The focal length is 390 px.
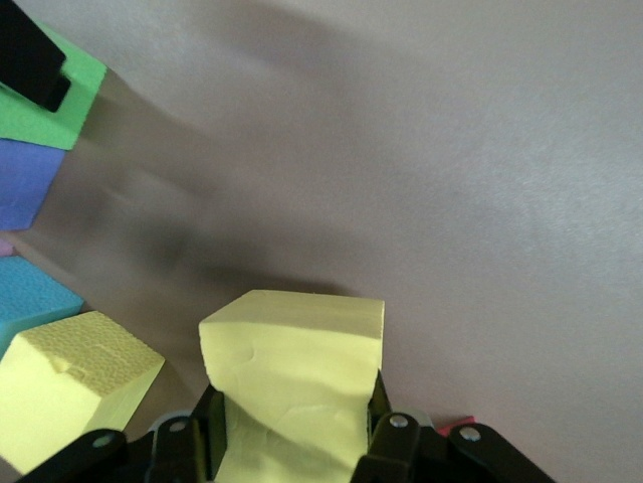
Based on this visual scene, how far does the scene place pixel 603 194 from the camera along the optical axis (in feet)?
0.650

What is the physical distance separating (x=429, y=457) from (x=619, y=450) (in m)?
0.172

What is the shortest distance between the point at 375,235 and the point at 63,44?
206 mm

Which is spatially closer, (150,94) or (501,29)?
(501,29)

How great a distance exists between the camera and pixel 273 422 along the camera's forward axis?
0.436 ft

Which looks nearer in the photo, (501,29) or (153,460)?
(153,460)

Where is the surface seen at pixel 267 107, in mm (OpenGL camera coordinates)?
(-32, 79, -225)

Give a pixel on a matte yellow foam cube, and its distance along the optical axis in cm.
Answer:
(293, 376), 13.0 cm

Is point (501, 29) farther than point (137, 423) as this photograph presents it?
No

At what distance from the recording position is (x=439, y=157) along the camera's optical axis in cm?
21.1

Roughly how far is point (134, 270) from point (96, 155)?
7.7cm

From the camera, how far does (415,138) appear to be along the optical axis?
0.213 meters

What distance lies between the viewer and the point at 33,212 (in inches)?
10.06

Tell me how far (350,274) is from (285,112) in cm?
10.0

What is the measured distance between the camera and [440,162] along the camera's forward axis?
211mm

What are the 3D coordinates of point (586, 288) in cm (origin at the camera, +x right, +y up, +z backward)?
(13.8, -2.4, -20.3)

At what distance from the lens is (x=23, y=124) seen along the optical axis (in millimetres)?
213

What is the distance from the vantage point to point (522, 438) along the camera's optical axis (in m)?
0.214
